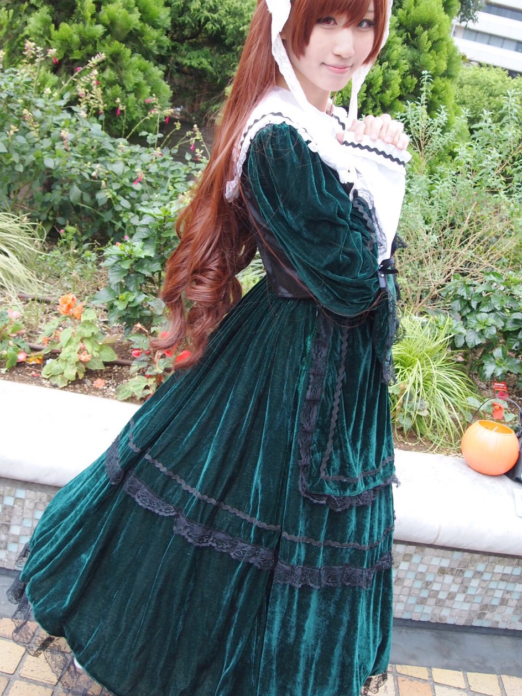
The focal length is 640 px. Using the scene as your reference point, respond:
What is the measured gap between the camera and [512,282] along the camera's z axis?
280 centimetres

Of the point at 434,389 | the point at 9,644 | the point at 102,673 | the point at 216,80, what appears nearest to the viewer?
the point at 102,673

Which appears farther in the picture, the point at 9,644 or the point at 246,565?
the point at 9,644

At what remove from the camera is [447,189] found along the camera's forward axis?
3249 mm

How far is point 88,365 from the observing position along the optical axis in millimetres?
2604

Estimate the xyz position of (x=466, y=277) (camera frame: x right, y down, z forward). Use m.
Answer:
(1.00, -0.34, 3.10)

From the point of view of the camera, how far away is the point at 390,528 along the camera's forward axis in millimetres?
1419

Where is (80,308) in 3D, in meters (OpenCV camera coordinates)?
(-0.72, -0.16, 2.60)

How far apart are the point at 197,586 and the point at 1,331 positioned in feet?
5.45

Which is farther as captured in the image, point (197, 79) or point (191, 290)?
point (197, 79)

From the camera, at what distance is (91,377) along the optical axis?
104 inches

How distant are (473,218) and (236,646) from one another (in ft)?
8.58

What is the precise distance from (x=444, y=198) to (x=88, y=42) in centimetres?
236

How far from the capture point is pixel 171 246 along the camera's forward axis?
2663 mm

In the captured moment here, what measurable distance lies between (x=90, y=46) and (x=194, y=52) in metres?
1.98

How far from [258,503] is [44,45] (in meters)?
3.55

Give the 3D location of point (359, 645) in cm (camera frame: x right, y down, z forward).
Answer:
(20, 61, 135)

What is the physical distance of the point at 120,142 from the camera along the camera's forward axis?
3.27 meters

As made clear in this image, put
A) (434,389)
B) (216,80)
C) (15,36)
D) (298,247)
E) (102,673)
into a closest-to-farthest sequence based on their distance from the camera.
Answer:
(298,247)
(102,673)
(434,389)
(15,36)
(216,80)

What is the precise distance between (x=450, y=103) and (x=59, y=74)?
2.49m

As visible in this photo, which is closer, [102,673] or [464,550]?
[102,673]

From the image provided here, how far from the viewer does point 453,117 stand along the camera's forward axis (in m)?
4.10

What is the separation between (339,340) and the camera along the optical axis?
1.28 metres
